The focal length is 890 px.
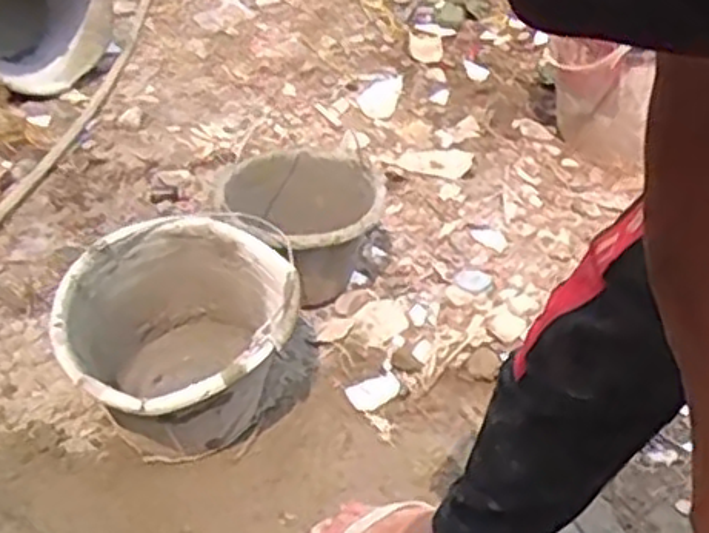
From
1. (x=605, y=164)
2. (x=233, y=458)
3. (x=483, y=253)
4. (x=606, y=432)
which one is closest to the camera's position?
(x=606, y=432)

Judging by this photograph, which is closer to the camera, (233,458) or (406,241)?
(233,458)

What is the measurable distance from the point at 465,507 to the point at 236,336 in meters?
0.443

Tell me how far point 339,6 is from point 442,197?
67.5cm

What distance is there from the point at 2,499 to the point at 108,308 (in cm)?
26.1

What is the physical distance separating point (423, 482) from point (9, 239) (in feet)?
2.544

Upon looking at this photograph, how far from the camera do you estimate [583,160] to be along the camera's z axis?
1632 mm

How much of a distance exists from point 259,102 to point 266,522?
902 millimetres

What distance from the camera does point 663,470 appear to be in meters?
1.153

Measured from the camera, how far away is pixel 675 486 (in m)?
1.143

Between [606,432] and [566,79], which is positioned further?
[566,79]

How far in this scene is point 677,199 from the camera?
38.9 cm

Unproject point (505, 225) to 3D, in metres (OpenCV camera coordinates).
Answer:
(0.255, -0.069, 1.509)

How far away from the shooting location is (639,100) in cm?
154.4

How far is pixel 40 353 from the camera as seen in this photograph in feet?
4.171

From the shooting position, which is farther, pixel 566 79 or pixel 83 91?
pixel 83 91

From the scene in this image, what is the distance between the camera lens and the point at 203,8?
1.999 metres

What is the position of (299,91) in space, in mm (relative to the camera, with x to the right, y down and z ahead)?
(-109, -344, 1760)

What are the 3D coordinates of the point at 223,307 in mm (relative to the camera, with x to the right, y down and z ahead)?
(-182, 57, 1244)

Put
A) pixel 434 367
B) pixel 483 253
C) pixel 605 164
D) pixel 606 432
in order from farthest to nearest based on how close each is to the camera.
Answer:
pixel 605 164, pixel 483 253, pixel 434 367, pixel 606 432

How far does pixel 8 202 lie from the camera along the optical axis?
1.502 meters

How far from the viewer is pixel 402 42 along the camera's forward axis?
75.89 inches

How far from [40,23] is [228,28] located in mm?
382
